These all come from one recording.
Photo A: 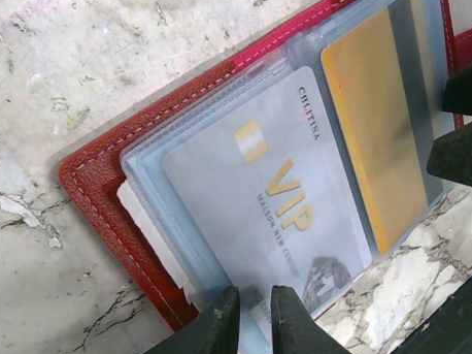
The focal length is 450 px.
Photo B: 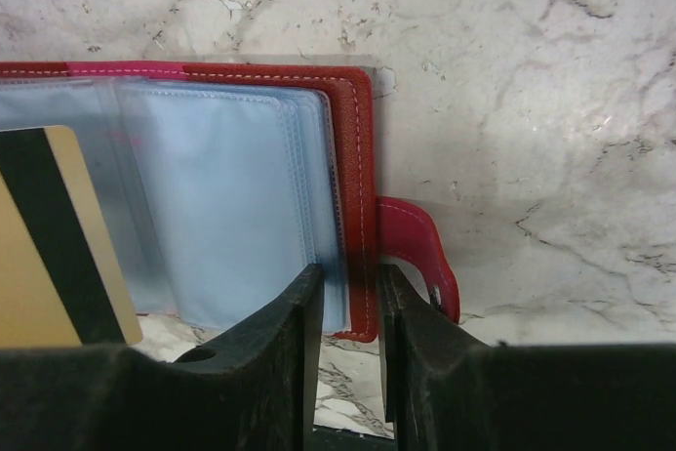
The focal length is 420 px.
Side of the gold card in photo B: left.
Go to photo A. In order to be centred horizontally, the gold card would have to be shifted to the left.
